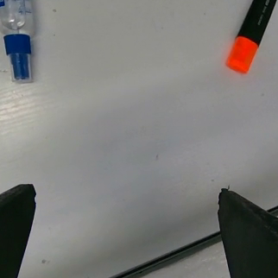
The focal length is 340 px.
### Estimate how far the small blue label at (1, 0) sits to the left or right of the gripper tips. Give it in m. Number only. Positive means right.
-0.113

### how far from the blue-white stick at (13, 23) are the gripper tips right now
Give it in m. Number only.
0.221

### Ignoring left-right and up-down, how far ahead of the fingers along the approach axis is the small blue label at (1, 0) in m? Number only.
0.203

